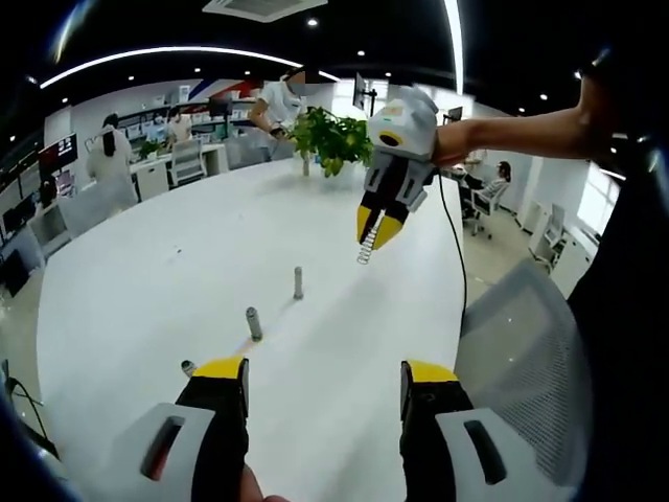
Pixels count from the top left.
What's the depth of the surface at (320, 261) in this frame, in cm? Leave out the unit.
44.4
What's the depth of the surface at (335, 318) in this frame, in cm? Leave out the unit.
32.6
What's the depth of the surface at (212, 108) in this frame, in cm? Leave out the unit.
282.0
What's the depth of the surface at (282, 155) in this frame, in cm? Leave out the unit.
143.6
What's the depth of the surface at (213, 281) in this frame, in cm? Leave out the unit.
36.5
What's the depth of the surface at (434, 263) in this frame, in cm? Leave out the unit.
47.9
